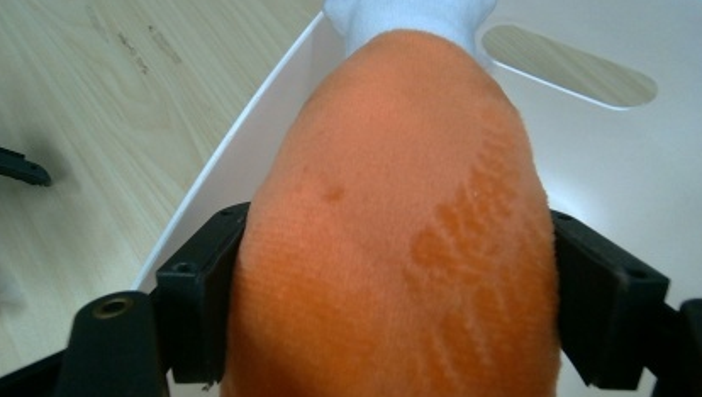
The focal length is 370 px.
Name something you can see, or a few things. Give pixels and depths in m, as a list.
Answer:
- orange-and-white sock [401, 223]: 0.064 m

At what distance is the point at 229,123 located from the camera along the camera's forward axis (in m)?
0.282

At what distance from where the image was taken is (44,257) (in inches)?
9.65

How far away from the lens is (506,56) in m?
0.307

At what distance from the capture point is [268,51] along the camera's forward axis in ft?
1.005

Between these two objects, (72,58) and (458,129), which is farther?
(72,58)

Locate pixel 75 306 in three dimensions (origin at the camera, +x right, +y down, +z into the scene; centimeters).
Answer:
(-17.6, 6.9, 23.4)

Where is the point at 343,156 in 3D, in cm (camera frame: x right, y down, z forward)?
(-0.1, -0.8, 6.9)

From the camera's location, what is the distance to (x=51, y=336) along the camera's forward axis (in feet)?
0.747

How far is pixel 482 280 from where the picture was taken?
6.3 centimetres

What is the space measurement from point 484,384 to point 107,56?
36.2 cm

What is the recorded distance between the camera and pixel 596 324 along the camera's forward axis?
0.068 meters

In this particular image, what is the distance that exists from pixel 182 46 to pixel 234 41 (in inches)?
1.73

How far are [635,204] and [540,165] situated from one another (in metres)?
0.058

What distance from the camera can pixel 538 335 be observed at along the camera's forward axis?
0.068 metres

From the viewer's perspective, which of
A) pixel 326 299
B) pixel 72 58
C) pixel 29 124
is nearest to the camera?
pixel 326 299

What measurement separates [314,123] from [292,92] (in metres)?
0.065

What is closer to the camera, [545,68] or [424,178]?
[424,178]
